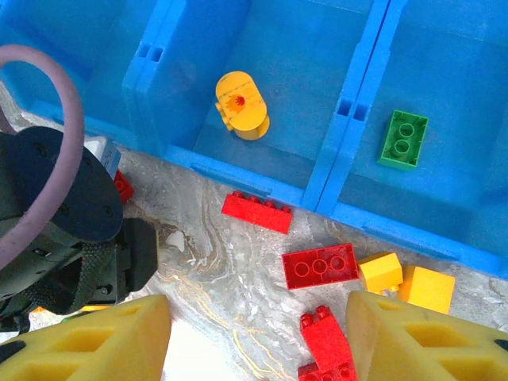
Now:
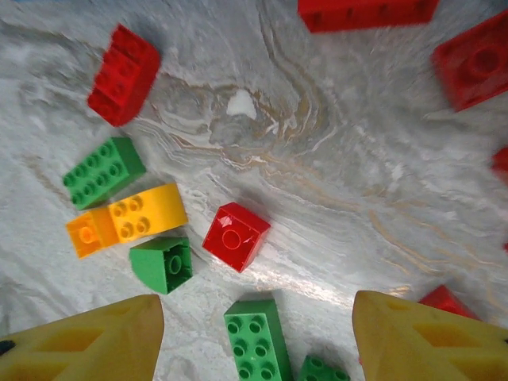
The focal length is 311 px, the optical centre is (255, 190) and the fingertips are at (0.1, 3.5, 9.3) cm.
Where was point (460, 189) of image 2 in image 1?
[284, 329]
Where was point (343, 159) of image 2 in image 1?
[227, 293]
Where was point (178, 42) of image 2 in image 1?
[148, 186]
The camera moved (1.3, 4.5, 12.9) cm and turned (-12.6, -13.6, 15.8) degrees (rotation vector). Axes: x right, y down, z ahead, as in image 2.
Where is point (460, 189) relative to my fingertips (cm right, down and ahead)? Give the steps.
Same point in image 1: (284, 329)
Lens distortion: small
With the camera's turn undone = (284, 329) rotated by (12.6, 13.6, -15.8) degrees = (385, 237)
Shift in x = 385 - 460 = -75 px
Pixels from centre = 385 - 255 = 130 px
Depth = (focal length * move right - pixels from centre * move ahead) / shift = (311 * 1.3 - 130 * 12.9) / (-75) = (404.3 - 1677) / (-75) = -1272.7 / (-75) = 17.0 cm
Right of the camera ~ 11.4 cm
Down from the camera ~ -0.1 cm
Offset = (right, down, depth) - fingertips = (11.4, -0.1, 17.0) - (0.1, 3.5, 9.3) = (11.3, -3.6, 7.7) cm
Between the fingers? no
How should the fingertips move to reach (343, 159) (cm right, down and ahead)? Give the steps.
Same point in image 1: (227, 293)
Lens distortion: small
With the camera's turn undone = (227, 293) rotated by (12.6, 13.6, -15.8) degrees = (319, 216)
Shift in y = 216 - 159 = 57 px
Pixels from centre = 216 - 190 = 26 px
Depth = (focal length * move down - pixels from centre * move ahead) / shift = (311 * 4.5 - 26 * 12.9) / 57 = (1399.5 - 335.4) / 57 = 1064.1 / 57 = 18.7 cm
Right of the camera = (x - centre x) * depth / focal length = (343 - 255) * 18.7 / 311 = 5.3 cm
Down from the camera = (y - centre y) * depth / focal length = (159 - 190) * 18.7 / 311 = -1.9 cm
Offset = (right, down, depth) - fingertips = (5.3, -1.9, 18.7) - (0.1, 3.5, 9.3) = (5.2, -5.4, 9.4) cm
Between the fingers? no
